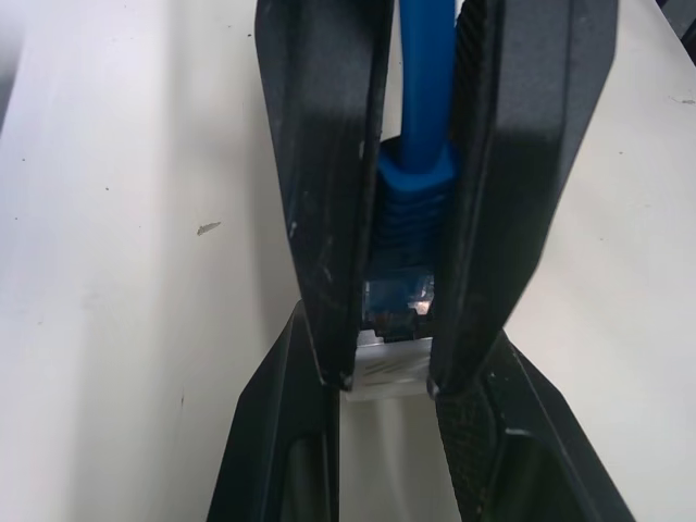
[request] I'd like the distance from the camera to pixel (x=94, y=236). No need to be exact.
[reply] 5 inches
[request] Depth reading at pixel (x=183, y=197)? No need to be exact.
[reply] 5 inches
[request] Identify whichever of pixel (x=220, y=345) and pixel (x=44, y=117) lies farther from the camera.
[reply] pixel (x=44, y=117)
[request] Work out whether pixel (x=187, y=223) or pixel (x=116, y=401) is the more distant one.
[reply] pixel (x=187, y=223)
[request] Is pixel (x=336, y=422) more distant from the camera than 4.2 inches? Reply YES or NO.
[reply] NO
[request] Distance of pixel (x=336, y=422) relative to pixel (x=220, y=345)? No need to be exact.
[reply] 2 inches
